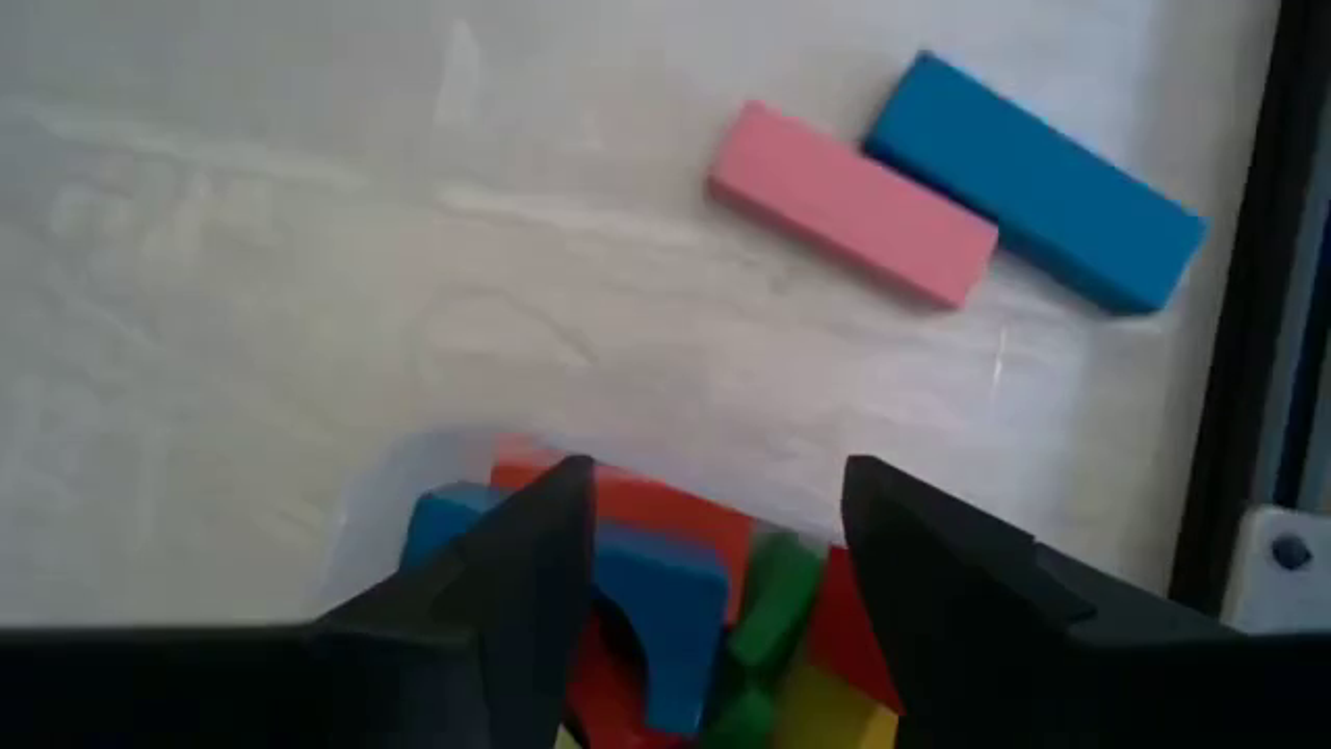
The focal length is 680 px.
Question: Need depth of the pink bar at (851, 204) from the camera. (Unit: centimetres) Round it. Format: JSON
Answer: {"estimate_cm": 18}

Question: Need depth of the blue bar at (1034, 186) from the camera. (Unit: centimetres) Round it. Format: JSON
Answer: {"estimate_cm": 18}

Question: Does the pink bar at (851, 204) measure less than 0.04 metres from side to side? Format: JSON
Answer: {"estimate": true}

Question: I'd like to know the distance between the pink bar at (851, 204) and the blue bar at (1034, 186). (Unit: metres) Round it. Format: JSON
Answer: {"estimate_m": 0.05}

